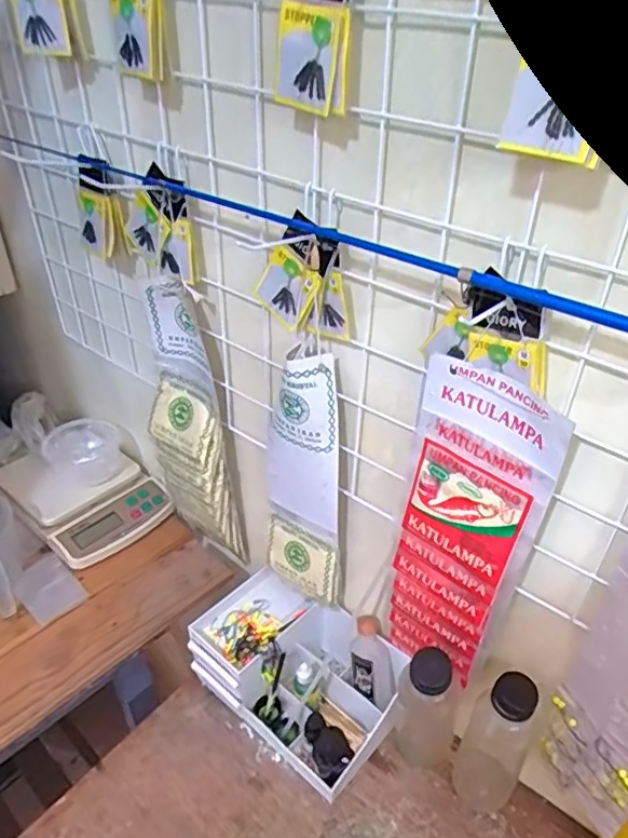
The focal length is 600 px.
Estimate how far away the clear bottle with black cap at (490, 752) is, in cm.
61.5
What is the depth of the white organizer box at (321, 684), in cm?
71.8
